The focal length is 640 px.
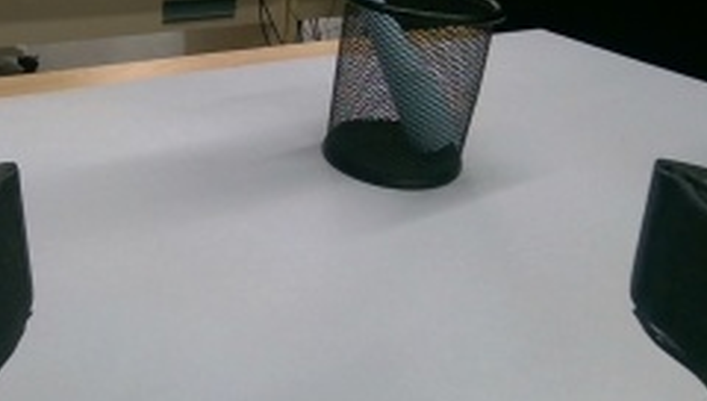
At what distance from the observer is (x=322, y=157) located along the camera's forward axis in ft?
1.247

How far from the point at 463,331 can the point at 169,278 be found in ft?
0.391

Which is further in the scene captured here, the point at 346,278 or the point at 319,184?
the point at 319,184

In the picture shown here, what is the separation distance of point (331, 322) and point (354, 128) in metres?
0.135

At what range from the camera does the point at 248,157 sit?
1.201ft

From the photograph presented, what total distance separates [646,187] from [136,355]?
1.040 feet

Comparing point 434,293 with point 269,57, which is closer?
point 434,293

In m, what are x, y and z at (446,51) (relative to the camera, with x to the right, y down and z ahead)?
(0.045, -0.075, 0.324)

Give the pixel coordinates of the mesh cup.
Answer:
(407, 84)

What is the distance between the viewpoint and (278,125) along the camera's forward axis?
41.4 centimetres

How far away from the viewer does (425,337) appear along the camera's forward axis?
0.256m

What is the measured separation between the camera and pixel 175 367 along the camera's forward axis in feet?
0.720

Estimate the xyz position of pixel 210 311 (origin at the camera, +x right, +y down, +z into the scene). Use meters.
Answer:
(-0.056, 0.043, 0.247)

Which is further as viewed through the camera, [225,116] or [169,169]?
[225,116]

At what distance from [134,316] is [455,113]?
199mm

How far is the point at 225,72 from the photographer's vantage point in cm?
48.5

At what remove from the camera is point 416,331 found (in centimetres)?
25.8

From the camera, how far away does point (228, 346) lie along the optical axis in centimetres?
23.2
